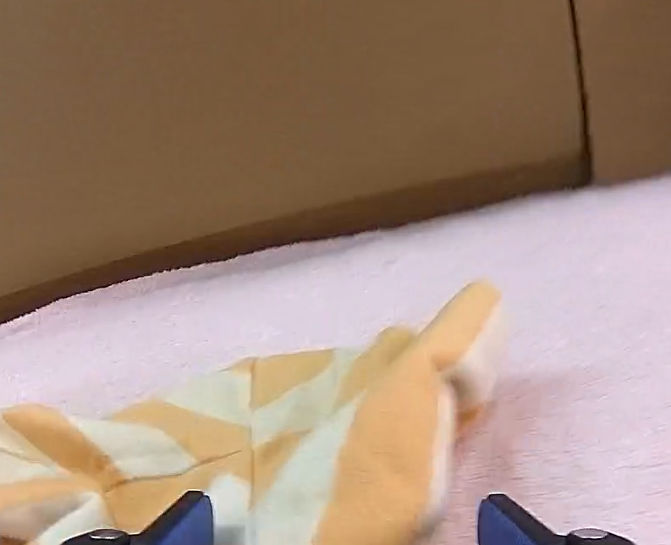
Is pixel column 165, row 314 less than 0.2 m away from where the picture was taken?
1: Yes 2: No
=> 2
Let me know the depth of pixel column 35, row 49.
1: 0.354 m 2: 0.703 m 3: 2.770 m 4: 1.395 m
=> 1
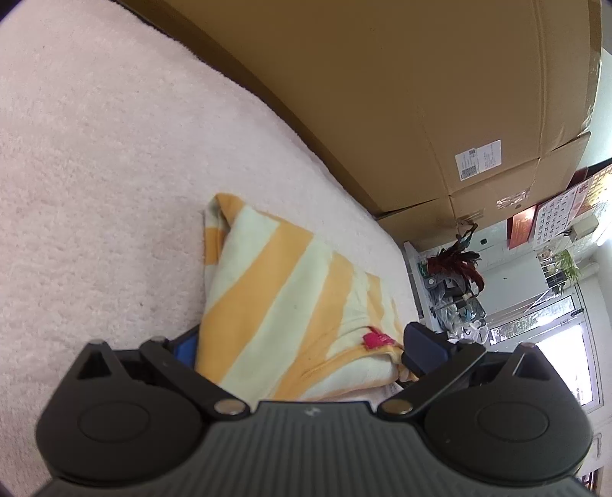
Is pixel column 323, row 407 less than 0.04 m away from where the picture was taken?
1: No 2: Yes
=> 1
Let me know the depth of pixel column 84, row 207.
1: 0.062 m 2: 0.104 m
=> 2
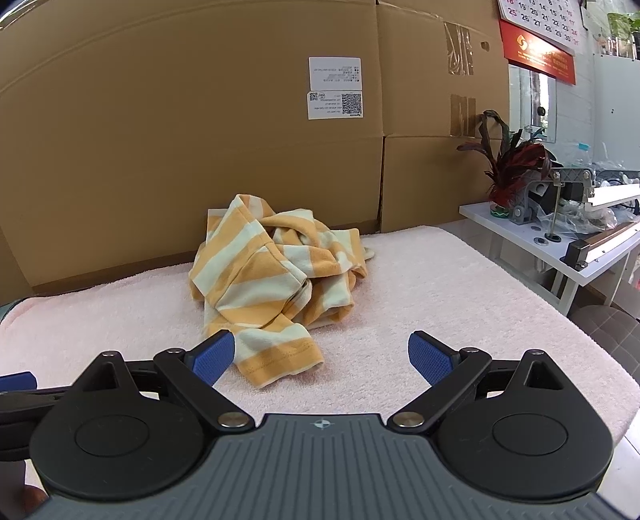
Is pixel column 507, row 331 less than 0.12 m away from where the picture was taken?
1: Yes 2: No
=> 2
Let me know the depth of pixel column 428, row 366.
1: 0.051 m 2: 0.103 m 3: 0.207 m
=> 2
